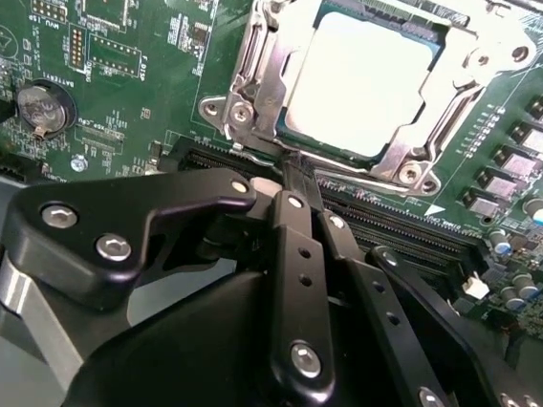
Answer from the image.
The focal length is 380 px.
Q: How far is the thin locking lever near (257,159) located from the cpu cover near (418,131)? In inches, please. Digits only.
A: 2.5
Q: What depth would a depth sensor at the camera report for the cpu cover near (418,131)? In inches, please. Digits only.
A: 5.4
Q: Now determine: the thin locking lever near (257,159) or the spot at pixel (262,297), which is farther from the camera?
A: thin locking lever near (257,159)
Q: Determine whether the spot at pixel (77,142) is located at a distance greater than 2.7 in from the camera.
A: Yes
